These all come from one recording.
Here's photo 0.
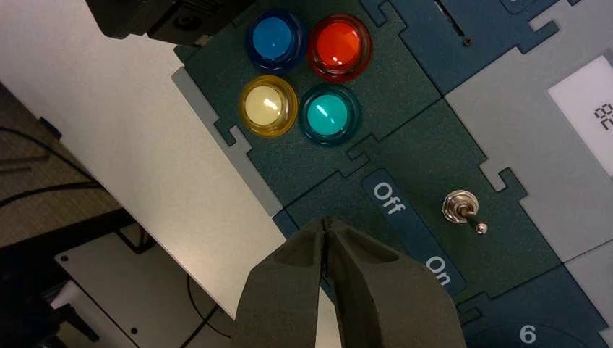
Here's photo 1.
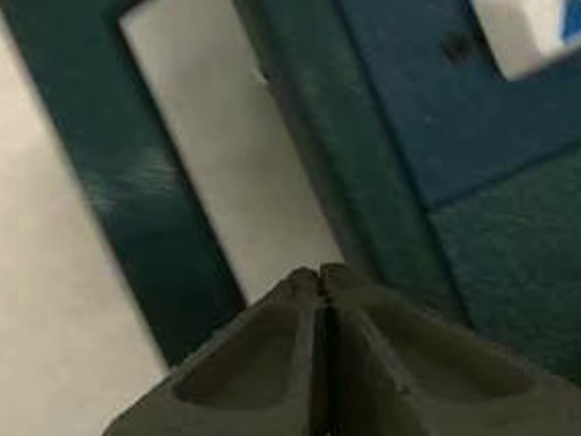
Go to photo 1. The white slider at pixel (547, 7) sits 12.8 cm from the camera.
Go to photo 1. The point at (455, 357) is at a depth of 10.1 cm.
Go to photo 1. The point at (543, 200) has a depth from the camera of 14.2 cm.
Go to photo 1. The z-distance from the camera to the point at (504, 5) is 12.9 cm.
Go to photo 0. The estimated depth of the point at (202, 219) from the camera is 28.1 cm.
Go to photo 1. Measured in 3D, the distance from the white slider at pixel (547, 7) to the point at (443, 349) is 5.5 cm.
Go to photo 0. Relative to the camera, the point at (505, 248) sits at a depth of 15.0 cm.
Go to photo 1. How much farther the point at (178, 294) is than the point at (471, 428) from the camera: 5.3 cm.
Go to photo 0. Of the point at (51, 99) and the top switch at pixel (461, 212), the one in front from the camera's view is the top switch at pixel (461, 212).
